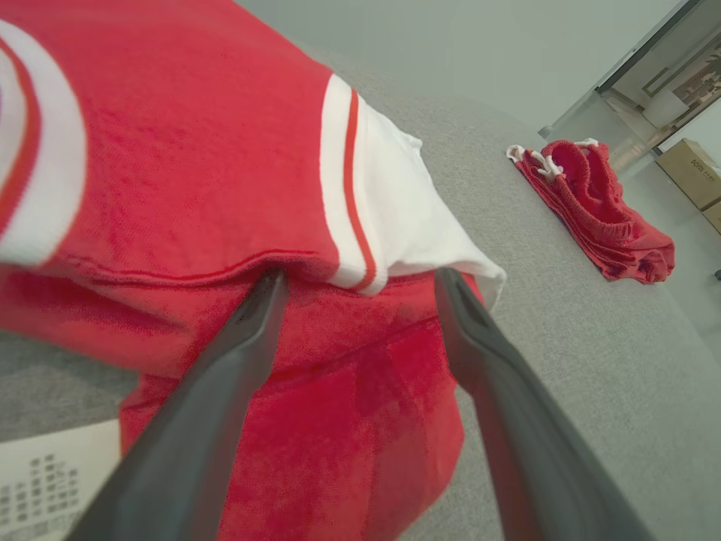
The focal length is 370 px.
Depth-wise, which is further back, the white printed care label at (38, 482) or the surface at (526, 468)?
the white printed care label at (38, 482)
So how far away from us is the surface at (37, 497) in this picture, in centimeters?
8.0cm
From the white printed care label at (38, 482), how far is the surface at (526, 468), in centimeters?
10.6cm
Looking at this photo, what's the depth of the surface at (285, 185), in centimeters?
10.4cm
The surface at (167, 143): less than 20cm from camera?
yes
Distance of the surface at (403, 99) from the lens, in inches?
12.4in
